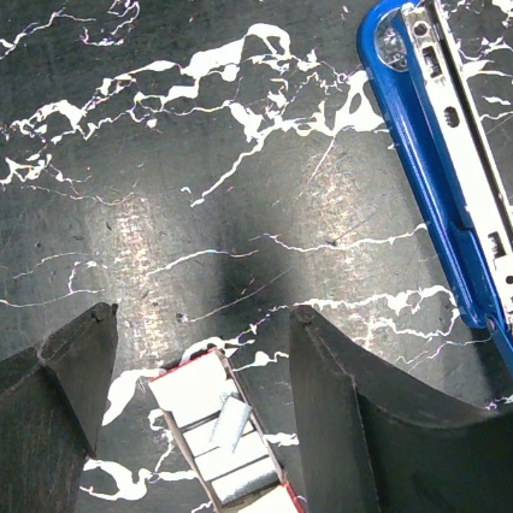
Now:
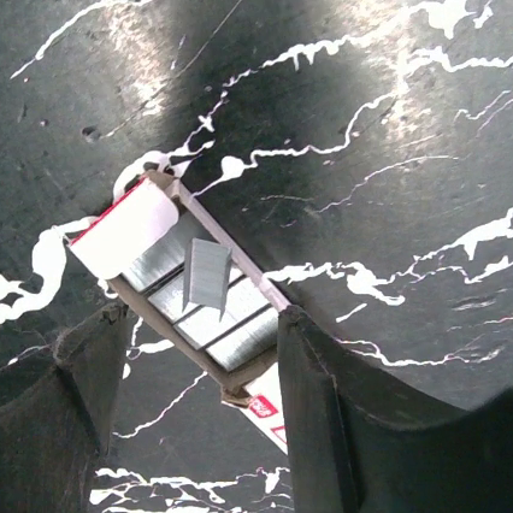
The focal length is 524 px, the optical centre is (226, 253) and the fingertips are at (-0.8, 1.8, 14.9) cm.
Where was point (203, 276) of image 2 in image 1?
[227, 424]
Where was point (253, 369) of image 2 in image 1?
[241, 504]
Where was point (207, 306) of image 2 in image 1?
[222, 448]
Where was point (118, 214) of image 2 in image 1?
[184, 371]
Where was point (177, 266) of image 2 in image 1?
[213, 413]
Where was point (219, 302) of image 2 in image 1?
[231, 447]
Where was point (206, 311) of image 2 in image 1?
[220, 451]
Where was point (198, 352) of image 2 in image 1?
[205, 483]
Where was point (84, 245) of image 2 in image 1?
[154, 386]
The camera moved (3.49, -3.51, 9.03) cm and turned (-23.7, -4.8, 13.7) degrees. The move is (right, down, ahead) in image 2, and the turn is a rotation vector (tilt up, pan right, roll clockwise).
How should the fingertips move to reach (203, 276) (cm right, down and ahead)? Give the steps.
Match in image 1: (227, 424)
Lens distortion: small
Corrected for the turn = (227, 424) rotated by (23.7, 4.8, -13.7) degrees = (284, 193)
Shift in y = 193 − 276 = -83 px
Pixels from centre = 193 − 253 = -60 px
Depth = (focal length × move down − pixels from centre × move ahead) ÷ shift = (524 × (-3.51) − (-60) × 9.03) ÷ (-83) = (-1839.24 − (-541.8)) ÷ (-83) = -1297.44 ÷ (-83) = 15.6 cm
Right of the camera = (x − centre x) × depth ÷ focal length = (203 − 226) × 15.6 ÷ 524 = -0.7 cm
Down from the camera = (y − centre y) × depth ÷ focal length = (276 − 253) × 15.6 ÷ 524 = 0.7 cm
From the fingertips = (right, down, depth) − fingertips = (-0.7, 0.7, 15.6) − (-0.8, 1.8, 14.9) = (0.1, -1.1, 0.7) cm
If I closed now, would that point be between the fingertips? maybe
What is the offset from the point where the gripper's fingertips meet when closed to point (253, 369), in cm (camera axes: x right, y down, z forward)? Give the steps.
Match in image 1: (241, 504)
Lens distortion: small
Corrected for the turn = (241, 504) rotated by (23.7, 4.8, -13.7) degrees = (311, 259)
Shift in y = 259 − 369 = -110 px
Pixels from centre = 259 − 253 = 6 px
Depth = (focal length × move down − pixels from centre × move ahead) ÷ shift = (524 × (-3.51) − 6 × 9.03) ÷ (-110) = (-1839.24 − 54.18) ÷ (-110) = -1893.42 ÷ (-110) = 17.2 cm
Right of the camera = (x − centre x) × depth ÷ focal length = (253 − 226) × 17.2 ÷ 524 = 0.9 cm
Down from the camera = (y − centre y) × depth ÷ focal length = (369 − 253) × 17.2 ÷ 524 = 3.8 cm
From the fingertips = (right, down, depth) − fingertips = (0.9, 3.8, 17.2) − (-0.8, 1.8, 14.9) = (1.7, 2.0, 2.3) cm
If I closed now, would that point be between the fingertips? no
